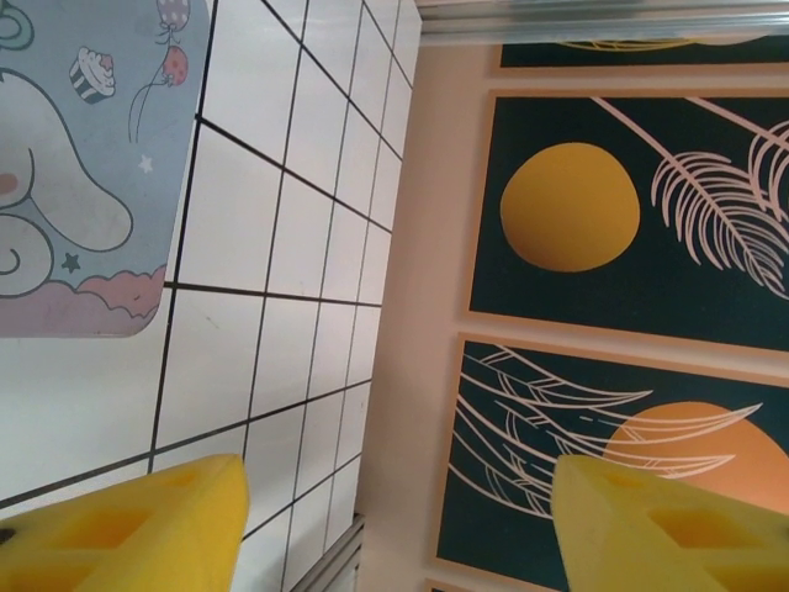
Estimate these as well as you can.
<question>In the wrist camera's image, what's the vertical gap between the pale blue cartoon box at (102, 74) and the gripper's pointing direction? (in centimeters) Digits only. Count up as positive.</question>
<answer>6.8</answer>
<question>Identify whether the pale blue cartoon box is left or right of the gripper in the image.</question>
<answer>left</answer>
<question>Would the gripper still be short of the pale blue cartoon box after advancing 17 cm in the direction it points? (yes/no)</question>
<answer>No</answer>
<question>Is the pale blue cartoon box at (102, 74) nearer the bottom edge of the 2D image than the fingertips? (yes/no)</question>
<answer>No</answer>
